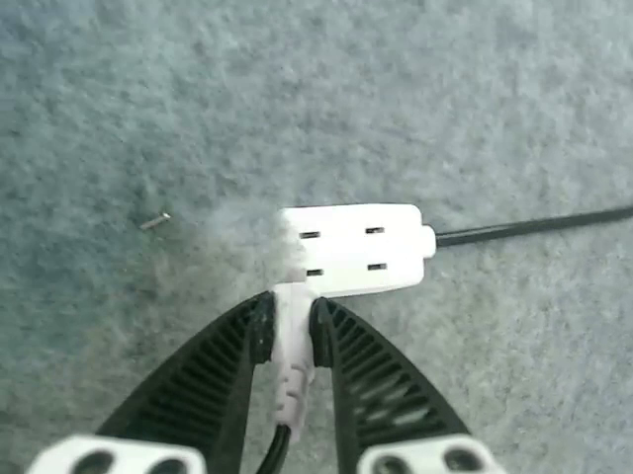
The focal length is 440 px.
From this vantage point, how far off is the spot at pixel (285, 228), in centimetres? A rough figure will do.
roughly 15 centimetres

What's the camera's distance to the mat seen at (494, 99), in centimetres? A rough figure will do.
roughly 17 centimetres

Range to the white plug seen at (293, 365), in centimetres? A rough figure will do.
roughly 12 centimetres

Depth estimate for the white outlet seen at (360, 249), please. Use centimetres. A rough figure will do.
roughly 15 centimetres

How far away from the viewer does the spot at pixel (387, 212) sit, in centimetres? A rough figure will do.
roughly 15 centimetres

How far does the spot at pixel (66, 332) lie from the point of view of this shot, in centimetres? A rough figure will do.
roughly 14 centimetres

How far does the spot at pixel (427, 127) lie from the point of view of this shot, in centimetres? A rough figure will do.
roughly 17 centimetres

